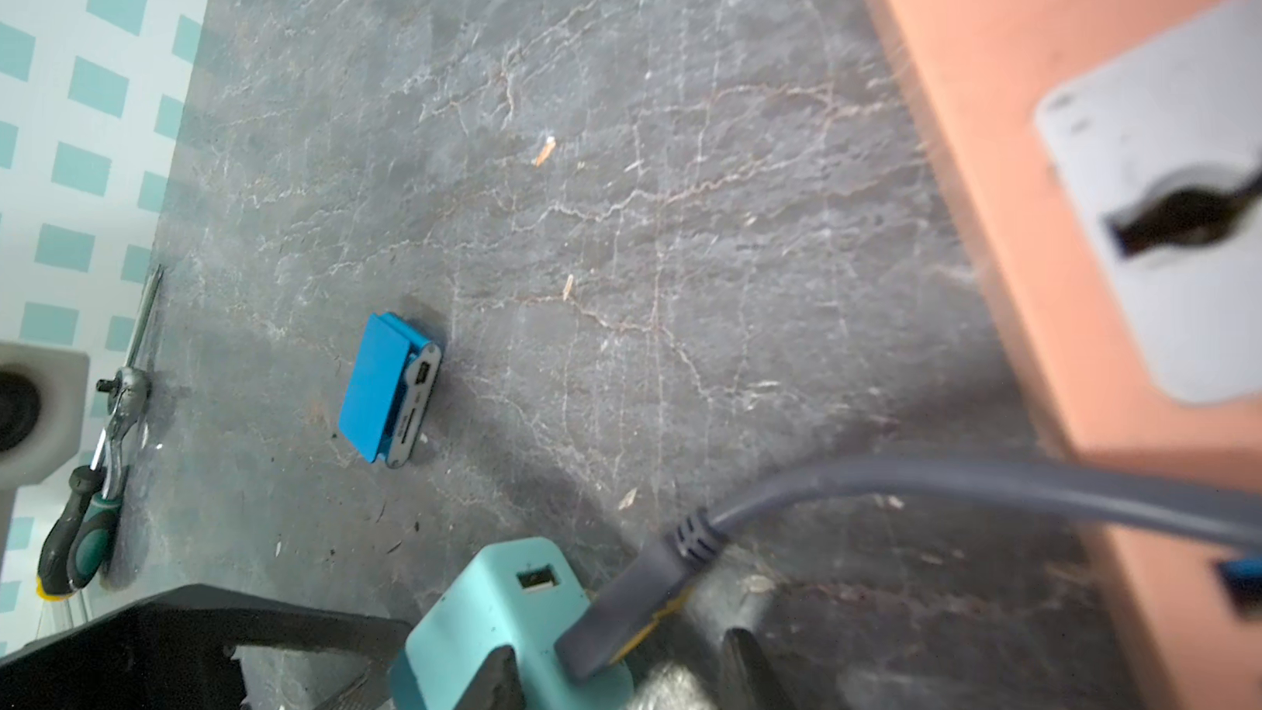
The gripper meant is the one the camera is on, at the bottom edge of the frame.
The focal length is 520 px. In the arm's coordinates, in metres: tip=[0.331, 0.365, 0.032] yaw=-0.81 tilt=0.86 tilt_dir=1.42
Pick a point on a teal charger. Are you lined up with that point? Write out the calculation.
Teal charger: at (513, 599)
Going straight down, the gripper lands at: (674, 656)
Offset right in the picture ≈ -0.020 m
Offset up in the picture ≈ 0.014 m
Picture right, in the arm's axes = (cos(yaw), sin(yaw)) = (cos(-0.81), sin(-0.81)) = (0.689, -0.724)
Picture up, in the arm's axes = (-sin(yaw), cos(yaw)) = (0.724, 0.689)
Move = offset right × picture right + offset up × picture up = -0.020 × (0.689, -0.724) + 0.014 × (0.724, 0.689) = (-0.004, 0.024) m
New position = tip + move = (0.331, 0.365) + (-0.004, 0.024) = (0.327, 0.389) m
Distance to move = √((-0.004)² + 0.024²) = 0.024 m
Lined up (within 0.02 m)? 0.024 ≥ 0.02, so no
